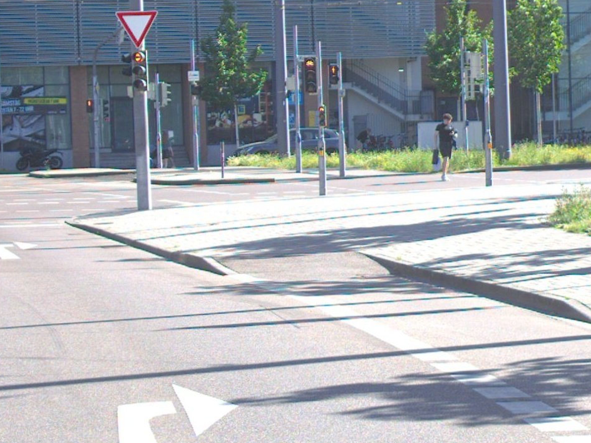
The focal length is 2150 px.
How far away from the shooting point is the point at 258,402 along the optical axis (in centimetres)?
1229

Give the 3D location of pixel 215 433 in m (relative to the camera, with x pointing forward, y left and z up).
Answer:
(10.97, 0.41, -1.07)

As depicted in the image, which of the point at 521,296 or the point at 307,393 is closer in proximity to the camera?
the point at 307,393

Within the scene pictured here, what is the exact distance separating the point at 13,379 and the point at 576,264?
965cm

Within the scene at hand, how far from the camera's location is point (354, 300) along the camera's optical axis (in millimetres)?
20009

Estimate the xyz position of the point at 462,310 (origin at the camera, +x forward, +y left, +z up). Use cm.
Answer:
(1862, -145, -77)

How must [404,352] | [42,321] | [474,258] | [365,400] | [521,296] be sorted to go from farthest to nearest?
[474,258] → [521,296] → [42,321] → [404,352] → [365,400]

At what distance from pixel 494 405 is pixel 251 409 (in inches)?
54.1

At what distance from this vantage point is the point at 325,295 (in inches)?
815

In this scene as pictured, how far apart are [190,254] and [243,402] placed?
16083mm

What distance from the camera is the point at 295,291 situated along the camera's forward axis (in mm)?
21097

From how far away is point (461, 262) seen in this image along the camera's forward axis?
2362cm

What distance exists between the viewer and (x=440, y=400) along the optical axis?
1231 centimetres

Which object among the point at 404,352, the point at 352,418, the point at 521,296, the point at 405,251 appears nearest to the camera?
the point at 352,418

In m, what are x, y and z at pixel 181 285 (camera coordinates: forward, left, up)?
(22.18, 1.17, -0.65)

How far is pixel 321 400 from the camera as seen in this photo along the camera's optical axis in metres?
12.3

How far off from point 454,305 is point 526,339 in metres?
3.16

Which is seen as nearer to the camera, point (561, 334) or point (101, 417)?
point (101, 417)

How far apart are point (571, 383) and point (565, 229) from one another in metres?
14.5

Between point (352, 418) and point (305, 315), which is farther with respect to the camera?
point (305, 315)

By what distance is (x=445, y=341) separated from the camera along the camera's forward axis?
15798 millimetres

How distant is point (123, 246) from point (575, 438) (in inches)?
801

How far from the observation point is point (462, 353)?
14.8 metres
